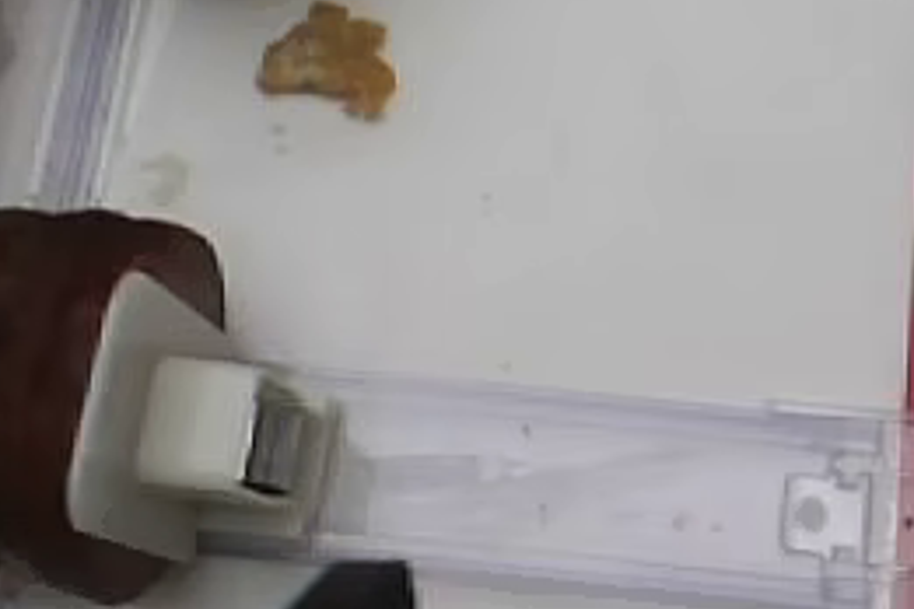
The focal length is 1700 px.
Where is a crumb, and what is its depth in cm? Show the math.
Position in the image: (323, 61)
Edge pixels: (275, 42), (397, 74)
Size in the image = sqrt((397 - 275)**2 + (74 - 42)**2) = 126 px
Real size ~ 2.4 cm
Depth = focal length * real size / size in the image = 1700 * 2.4 / 126 = 32.4 cm
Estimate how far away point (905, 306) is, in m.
0.310
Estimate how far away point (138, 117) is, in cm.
32.4
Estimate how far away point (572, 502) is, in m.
0.301
